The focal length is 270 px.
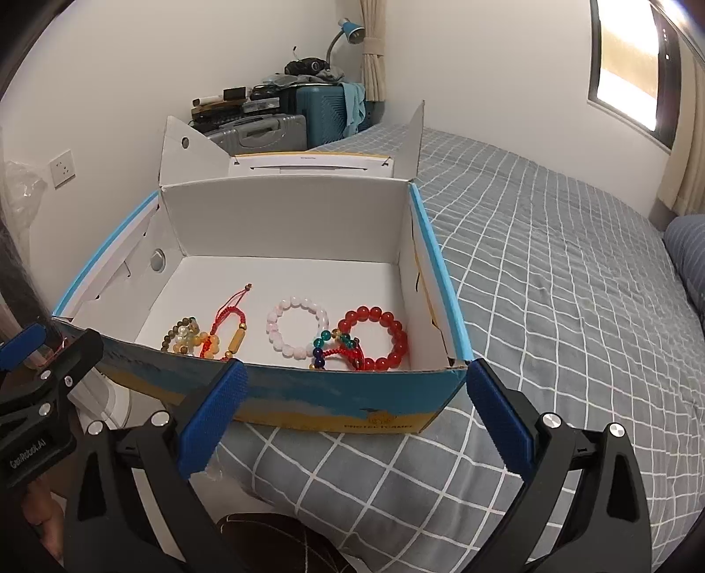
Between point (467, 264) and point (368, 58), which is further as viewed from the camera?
point (368, 58)

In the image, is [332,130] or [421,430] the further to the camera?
[332,130]

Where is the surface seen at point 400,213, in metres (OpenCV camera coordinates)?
(0.048, -0.087, 0.312)

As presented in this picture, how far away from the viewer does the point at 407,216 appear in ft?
0.957

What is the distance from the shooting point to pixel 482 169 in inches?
33.04

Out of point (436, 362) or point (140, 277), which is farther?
point (140, 277)

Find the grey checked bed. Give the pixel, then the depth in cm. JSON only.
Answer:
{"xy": [551, 273], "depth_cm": 39.8}

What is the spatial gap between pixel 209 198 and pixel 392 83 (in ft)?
4.027

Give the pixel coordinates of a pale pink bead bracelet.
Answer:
[298, 326]

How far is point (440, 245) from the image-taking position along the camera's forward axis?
0.418m

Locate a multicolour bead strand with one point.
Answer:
[331, 348]

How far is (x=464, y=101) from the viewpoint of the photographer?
0.953m

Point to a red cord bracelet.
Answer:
[229,326]

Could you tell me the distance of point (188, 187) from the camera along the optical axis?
0.916 feet

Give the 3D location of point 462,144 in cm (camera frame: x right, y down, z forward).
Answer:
(42.7, -59.7, 97.1)

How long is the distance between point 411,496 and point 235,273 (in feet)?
1.057

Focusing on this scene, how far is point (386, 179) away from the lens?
28.4 cm

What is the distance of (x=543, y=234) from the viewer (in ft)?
1.732

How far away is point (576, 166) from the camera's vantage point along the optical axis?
2.681 feet

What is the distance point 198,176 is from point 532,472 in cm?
51.2

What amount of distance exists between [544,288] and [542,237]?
228 mm

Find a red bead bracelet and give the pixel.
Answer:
(375, 337)
